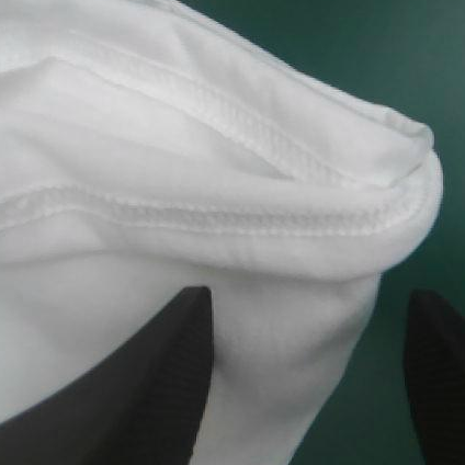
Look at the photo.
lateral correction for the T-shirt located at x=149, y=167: left
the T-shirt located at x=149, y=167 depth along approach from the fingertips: 1.6 centimeters
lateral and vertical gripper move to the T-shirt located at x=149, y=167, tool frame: 3.7 centimeters left, 3.3 centimeters up
